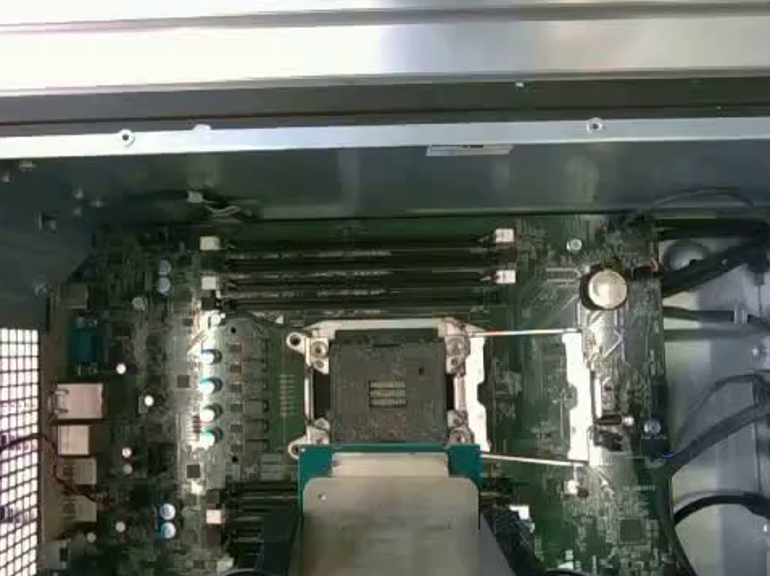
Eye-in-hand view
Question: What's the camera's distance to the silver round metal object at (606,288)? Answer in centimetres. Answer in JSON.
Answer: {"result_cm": 32.5}

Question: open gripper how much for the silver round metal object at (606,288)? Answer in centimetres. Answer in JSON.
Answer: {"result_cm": 2.1}

